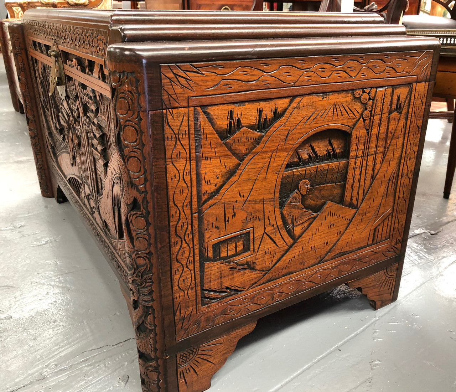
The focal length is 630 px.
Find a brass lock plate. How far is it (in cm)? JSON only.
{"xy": [56, 70], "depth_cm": 166.8}
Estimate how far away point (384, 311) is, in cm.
162.0
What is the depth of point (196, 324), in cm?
131.0
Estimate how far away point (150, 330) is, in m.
1.26
